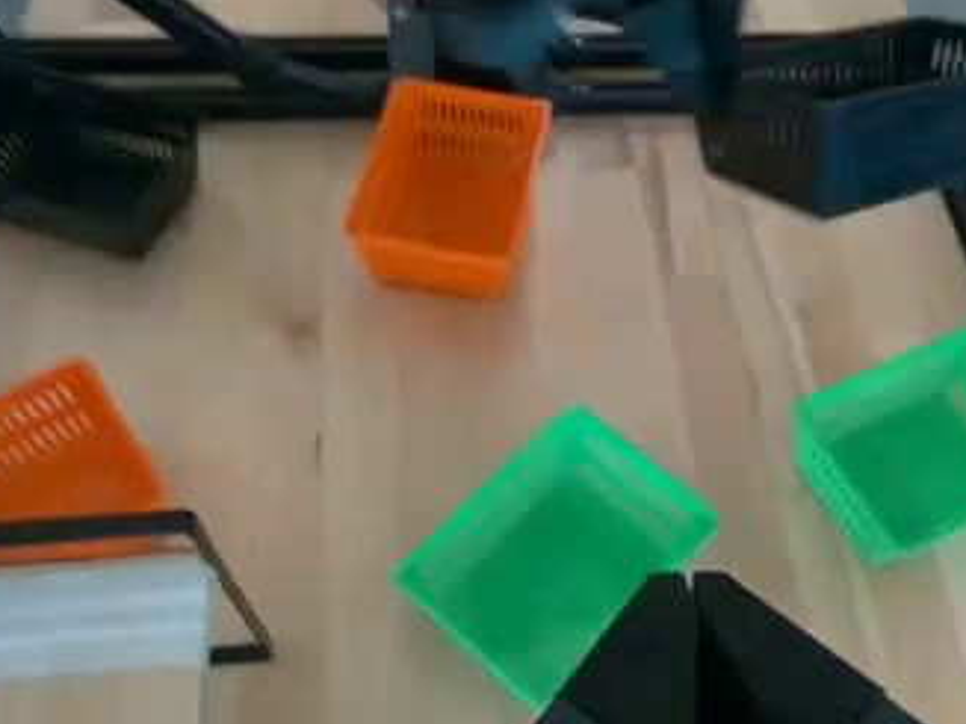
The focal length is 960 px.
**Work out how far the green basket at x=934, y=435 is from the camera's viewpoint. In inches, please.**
About 25.4 in.

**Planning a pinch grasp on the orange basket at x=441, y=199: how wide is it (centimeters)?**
About 12.7 cm.

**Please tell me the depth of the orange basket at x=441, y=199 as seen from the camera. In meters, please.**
About 0.709 m.

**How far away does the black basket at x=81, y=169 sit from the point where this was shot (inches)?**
About 26.9 in.

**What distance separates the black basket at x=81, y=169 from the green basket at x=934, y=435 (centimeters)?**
About 63.3 cm.

